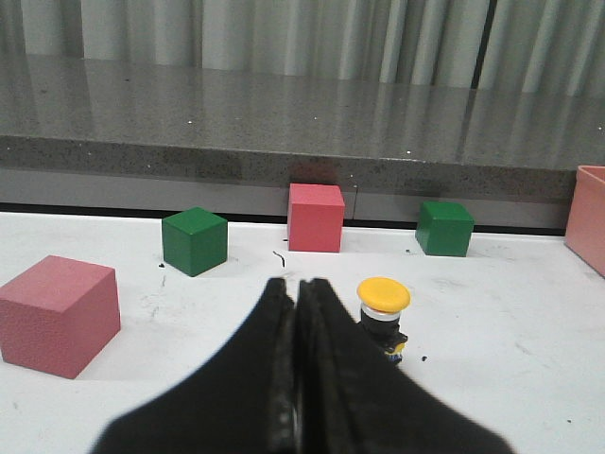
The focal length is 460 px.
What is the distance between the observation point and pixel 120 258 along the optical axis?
0.488 m

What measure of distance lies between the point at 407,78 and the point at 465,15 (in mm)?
188

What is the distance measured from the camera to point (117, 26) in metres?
1.081

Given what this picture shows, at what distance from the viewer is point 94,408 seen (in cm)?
31.4

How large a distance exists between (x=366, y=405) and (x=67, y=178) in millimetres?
579

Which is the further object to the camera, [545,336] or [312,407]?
[545,336]

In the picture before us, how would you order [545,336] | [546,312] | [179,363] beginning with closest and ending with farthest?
1. [179,363]
2. [545,336]
3. [546,312]

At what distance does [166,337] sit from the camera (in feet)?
1.258

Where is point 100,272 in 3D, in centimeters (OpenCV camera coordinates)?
(-15.5, 5.1, 35.8)

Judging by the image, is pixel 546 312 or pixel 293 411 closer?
pixel 293 411

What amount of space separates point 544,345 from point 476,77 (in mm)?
921

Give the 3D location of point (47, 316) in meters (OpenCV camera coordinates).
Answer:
(-0.173, 0.075, 0.316)

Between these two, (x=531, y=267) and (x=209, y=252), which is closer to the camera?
(x=209, y=252)

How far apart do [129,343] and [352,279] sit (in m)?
0.223

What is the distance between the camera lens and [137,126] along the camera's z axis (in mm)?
602

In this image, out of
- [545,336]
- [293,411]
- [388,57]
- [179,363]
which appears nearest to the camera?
[293,411]

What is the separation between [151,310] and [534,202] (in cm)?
48.4

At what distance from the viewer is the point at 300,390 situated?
0.099 metres

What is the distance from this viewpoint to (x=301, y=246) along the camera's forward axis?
52.7 centimetres

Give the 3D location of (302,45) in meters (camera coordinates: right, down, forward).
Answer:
(-0.003, -0.384, 1.118)

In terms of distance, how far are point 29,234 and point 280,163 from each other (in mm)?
291

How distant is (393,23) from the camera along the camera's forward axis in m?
1.095

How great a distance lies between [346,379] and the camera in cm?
7.3
